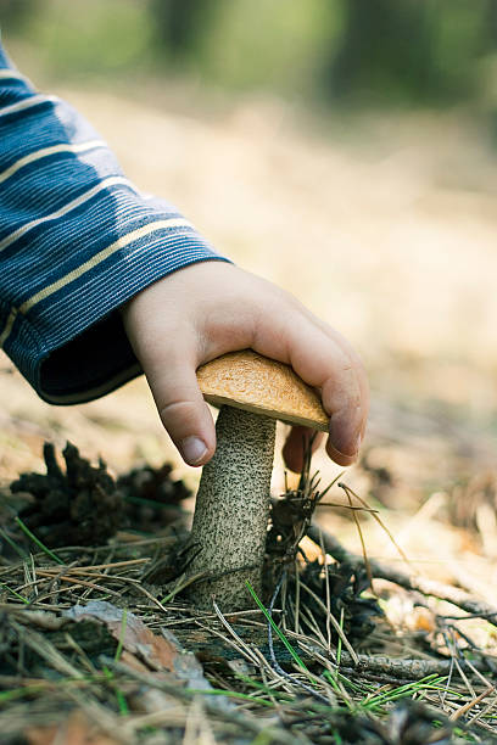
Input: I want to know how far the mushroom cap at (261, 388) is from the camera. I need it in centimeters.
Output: The depth is 36.2 cm.
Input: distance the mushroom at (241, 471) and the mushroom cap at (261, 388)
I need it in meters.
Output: They're about 0.045 m apart.
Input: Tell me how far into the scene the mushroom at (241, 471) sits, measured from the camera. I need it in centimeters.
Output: 38.9 cm from the camera.
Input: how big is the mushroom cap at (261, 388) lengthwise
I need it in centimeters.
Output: Somewhere around 5.4 cm.
